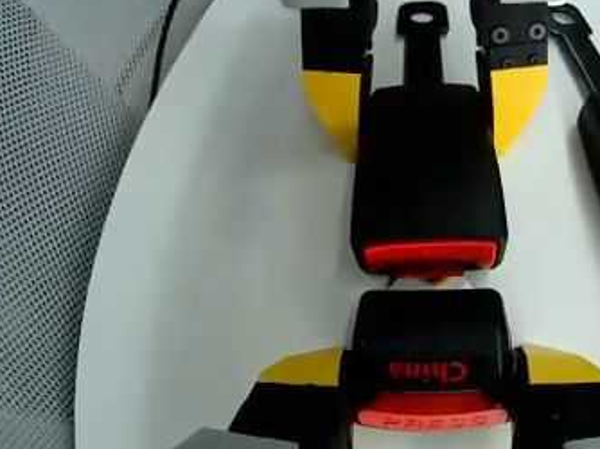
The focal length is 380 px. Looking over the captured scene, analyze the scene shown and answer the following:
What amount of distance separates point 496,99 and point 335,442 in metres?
0.124

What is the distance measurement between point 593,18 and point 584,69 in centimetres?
6.5

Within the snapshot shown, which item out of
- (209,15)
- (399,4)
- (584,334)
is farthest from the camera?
(209,15)

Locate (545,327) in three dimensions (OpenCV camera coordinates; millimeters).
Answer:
(87, 41, 116)

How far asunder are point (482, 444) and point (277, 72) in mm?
202

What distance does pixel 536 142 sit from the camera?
0.143 meters

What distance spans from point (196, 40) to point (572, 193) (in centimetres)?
24.7

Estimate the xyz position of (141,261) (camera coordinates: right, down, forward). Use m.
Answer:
(-0.081, 0.019, 0.178)

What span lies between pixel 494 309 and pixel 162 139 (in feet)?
0.616

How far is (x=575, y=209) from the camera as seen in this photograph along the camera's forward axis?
127mm

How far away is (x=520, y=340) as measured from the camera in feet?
0.385

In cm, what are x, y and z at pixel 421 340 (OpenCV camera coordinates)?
(3.5, 3.6, 10.8)

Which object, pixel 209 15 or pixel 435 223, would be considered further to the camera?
pixel 209 15

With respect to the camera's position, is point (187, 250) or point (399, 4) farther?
point (399, 4)

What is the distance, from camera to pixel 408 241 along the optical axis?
115 mm

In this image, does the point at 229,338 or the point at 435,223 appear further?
the point at 229,338

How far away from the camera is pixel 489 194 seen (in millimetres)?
114

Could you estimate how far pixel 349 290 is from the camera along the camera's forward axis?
0.473ft

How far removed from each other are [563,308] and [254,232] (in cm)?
13.0

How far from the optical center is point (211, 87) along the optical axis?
0.695ft

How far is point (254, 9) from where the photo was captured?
0.235 meters

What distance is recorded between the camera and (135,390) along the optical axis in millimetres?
155

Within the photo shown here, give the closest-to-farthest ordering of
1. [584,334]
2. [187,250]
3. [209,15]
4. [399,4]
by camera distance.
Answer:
[584,334] < [187,250] < [399,4] < [209,15]
